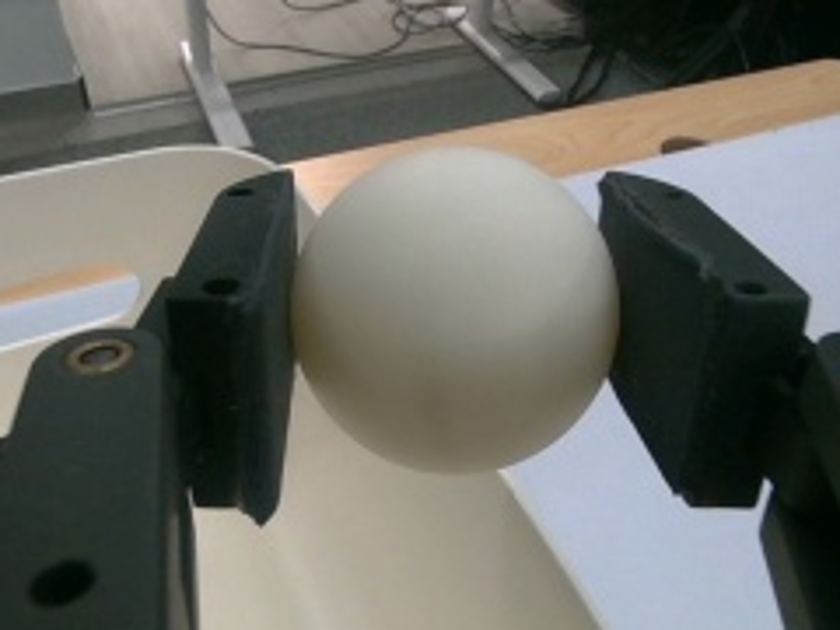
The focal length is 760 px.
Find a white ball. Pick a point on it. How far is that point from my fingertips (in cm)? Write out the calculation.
Where the fingertips would meet: pixel (432, 268), depth ≈ 10.8 cm
White ball: pixel (453, 295), depth ≈ 9.8 cm
Forward = object depth - fingertip depth = 9.8 - 10.8 = -1.0 cm
Right of the fingertips ≈ 0.2 cm
Down from the fingertips ≈ 0.4 cm
Distance = √(forward² + right² + down²) = √((-1.0)² + 0.2² + 0.4²) = 1.1 cm
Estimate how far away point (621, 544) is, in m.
0.306
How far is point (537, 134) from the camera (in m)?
0.570
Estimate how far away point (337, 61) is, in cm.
203.8
